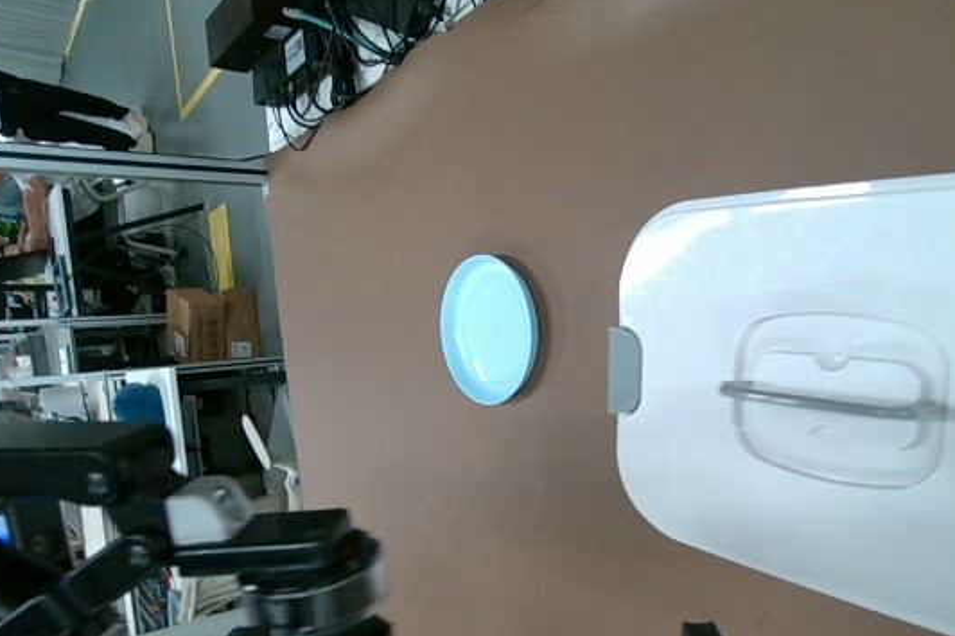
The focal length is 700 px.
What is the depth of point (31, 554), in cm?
21.1
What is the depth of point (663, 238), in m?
0.474
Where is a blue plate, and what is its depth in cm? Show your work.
Position in the image: (489, 322)
Edges: (489, 256), (489, 405)
Apparent span = 405 − 256 = 149 px
True span ≈ 18.4 cm
Depth = focal length × true span / apparent span = 700 × 18.4 / 149 = 86.4 cm
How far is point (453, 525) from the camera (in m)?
0.995
